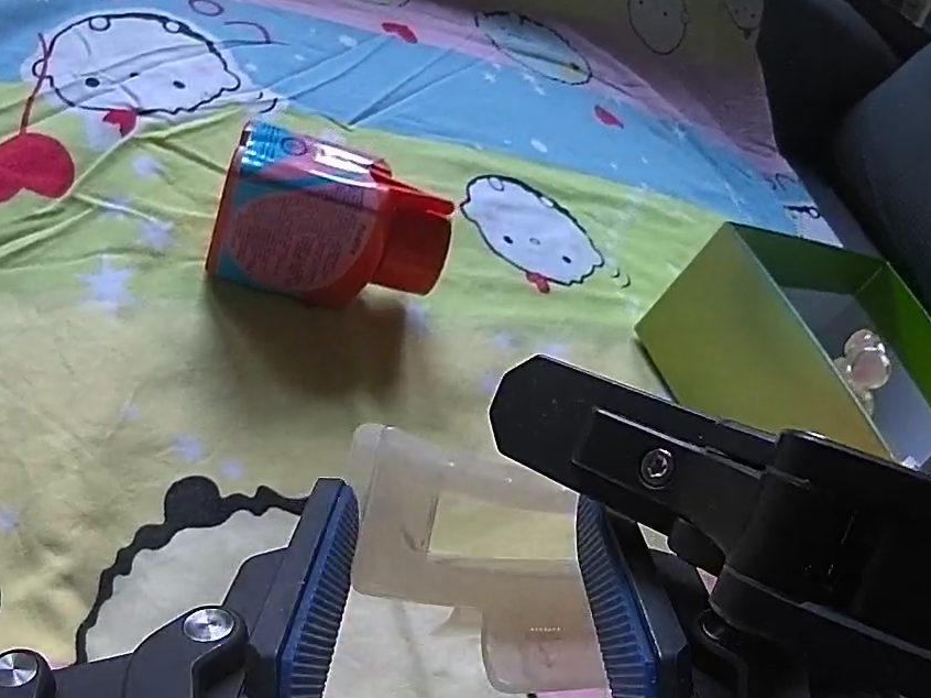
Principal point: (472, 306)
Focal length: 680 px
(1) In cm, what is the displacement from the camera's optical center to the orange-capped bottle? Use the axes x right, y down, z forward.
Solution: -5.0, -3.2, 21.5
